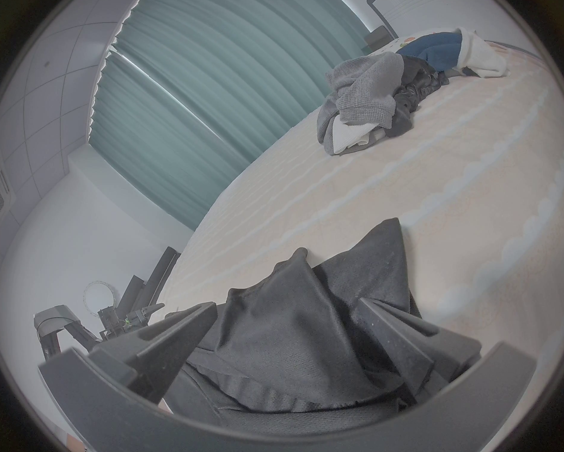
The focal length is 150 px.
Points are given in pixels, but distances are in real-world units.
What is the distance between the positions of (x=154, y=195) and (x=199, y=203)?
0.792 metres

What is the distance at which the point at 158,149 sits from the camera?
4.812 ft

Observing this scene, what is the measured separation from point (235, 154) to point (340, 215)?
65.38 inches

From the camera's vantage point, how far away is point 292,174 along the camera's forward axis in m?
0.374

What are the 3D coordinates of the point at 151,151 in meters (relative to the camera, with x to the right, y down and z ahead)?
(-1.641, -0.937, 1.465)

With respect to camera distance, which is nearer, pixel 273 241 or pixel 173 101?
pixel 273 241

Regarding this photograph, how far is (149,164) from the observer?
1584 mm

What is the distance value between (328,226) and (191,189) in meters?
2.212

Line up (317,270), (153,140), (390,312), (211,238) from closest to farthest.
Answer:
(390,312)
(317,270)
(211,238)
(153,140)

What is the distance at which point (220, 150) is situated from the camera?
1519mm

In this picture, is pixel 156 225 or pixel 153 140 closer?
pixel 153 140

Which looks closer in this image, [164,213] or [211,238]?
[211,238]

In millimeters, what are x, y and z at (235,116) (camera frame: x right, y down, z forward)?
(-450, -1045, 1255)

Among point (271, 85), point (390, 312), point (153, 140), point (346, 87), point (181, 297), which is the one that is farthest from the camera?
point (153, 140)

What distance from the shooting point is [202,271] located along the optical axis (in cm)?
41.9

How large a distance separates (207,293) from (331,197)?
0.315 metres

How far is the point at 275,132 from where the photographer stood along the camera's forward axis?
1.344 meters

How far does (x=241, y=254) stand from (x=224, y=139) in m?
1.559

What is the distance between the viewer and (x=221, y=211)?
0.803m

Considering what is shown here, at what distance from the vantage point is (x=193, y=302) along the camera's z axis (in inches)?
13.10

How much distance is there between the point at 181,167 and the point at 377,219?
2.173 m

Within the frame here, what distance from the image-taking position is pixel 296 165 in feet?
1.317

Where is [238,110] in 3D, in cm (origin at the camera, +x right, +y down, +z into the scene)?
(-41.4, -108.4, 121.2)
